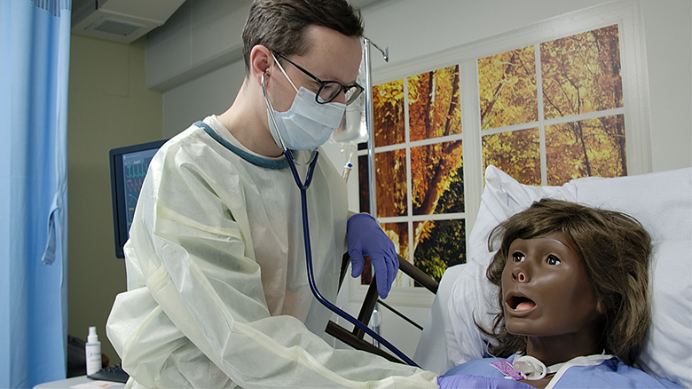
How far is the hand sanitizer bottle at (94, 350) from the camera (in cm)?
187.1
